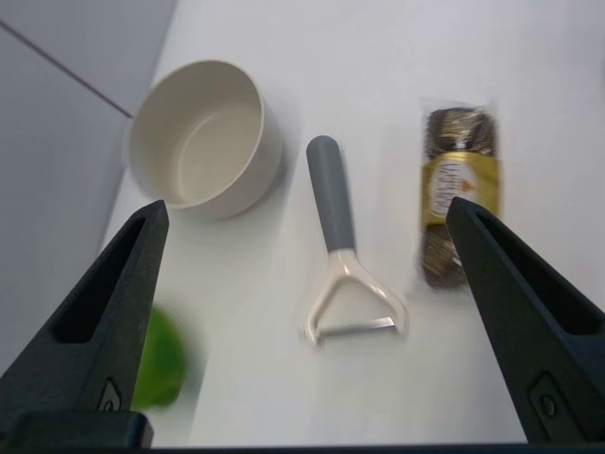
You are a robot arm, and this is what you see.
What's the distance from my viewpoint to the peeler at (341, 251) in inches? Number only.
10.9
Estimate depth: the spot at pixel (464, 359). I need it in inches. Number only.
9.9
which is nearer, the spot at pixel (236, 316) or the spot at pixel (573, 405)
spot at pixel (573, 405)
